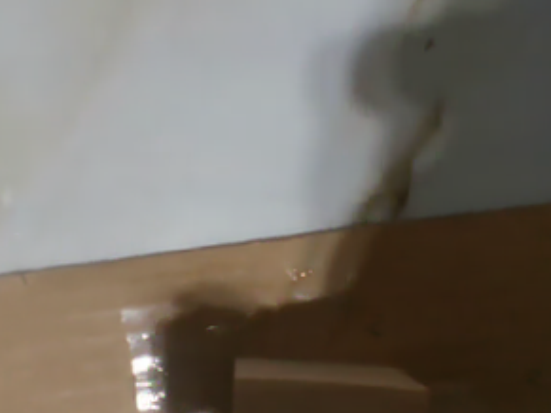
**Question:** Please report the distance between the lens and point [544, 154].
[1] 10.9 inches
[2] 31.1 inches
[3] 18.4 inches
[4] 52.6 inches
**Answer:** 1

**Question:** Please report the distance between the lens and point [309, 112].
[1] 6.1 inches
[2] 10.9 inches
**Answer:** 2

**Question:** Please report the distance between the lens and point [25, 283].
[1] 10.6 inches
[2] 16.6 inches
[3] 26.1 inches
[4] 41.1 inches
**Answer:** 1

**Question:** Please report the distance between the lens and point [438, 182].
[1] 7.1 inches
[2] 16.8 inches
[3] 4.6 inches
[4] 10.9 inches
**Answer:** 4

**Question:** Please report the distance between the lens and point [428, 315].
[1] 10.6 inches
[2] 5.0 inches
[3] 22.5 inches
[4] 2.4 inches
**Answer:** 1

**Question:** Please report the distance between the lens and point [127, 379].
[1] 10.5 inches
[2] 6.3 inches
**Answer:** 1

